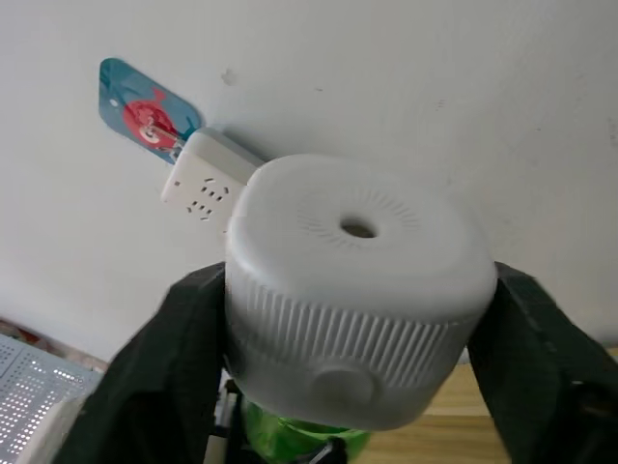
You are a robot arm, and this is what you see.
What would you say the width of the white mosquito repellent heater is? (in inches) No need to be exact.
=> 2 inches.
